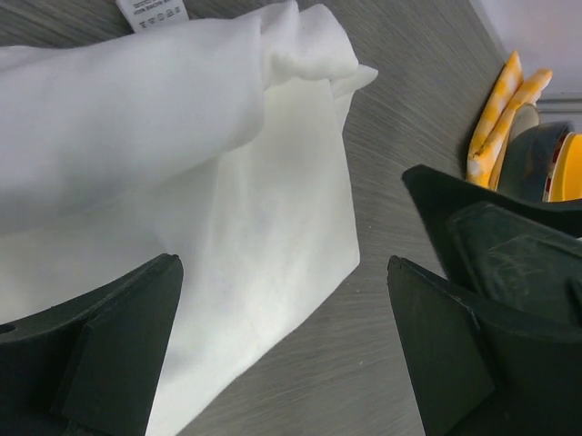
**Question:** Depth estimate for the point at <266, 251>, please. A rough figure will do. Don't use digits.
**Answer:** twenty centimetres

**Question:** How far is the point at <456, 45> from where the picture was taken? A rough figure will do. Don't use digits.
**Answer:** thirty-nine centimetres

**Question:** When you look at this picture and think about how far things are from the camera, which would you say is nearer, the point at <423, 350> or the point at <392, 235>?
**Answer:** the point at <423, 350>

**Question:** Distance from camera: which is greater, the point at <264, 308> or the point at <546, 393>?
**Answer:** the point at <264, 308>

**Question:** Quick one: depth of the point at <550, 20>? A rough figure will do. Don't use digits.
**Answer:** forty-three centimetres

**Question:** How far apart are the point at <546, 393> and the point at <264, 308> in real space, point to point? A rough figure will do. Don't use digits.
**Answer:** fifteen centimetres

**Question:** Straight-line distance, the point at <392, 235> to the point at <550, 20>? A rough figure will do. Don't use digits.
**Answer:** thirty-four centimetres

